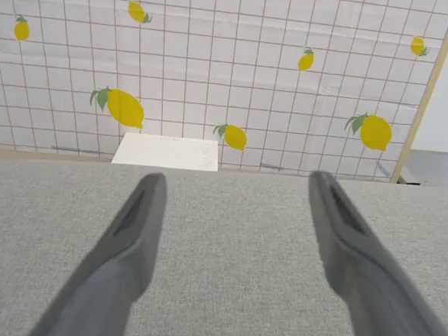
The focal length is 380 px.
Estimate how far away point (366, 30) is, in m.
0.781
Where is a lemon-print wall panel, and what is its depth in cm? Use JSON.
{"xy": [163, 34], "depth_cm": 77.8}
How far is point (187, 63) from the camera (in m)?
0.811
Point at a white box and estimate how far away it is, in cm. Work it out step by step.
Pixel: (167, 151)
Edge pixels: (118, 147), (219, 156)
Apparent size = sqrt((219 - 118)**2 + (156 - 147)**2) = 101 px
True size ~ 22.3 cm
Distance = focal length * true size / apparent size = 380 * 22.3 / 101 = 83.9 cm
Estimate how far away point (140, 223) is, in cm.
9.3
